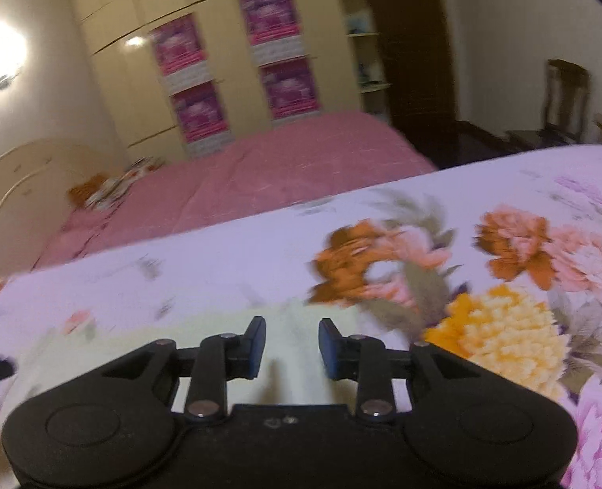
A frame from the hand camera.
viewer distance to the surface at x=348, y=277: 9.9 inches.
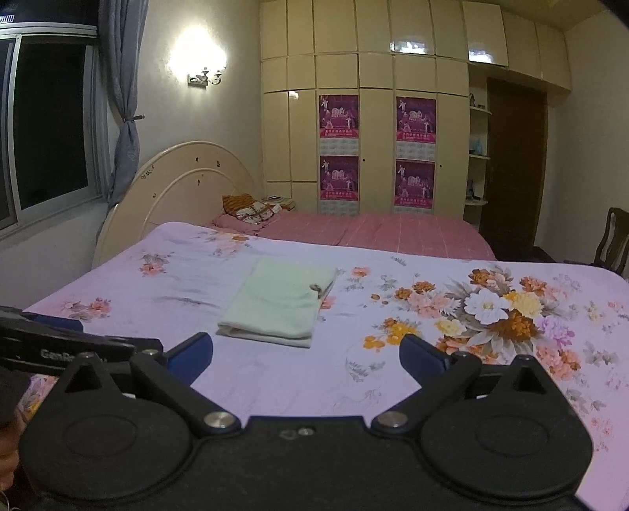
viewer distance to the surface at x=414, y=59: 85.3 inches.
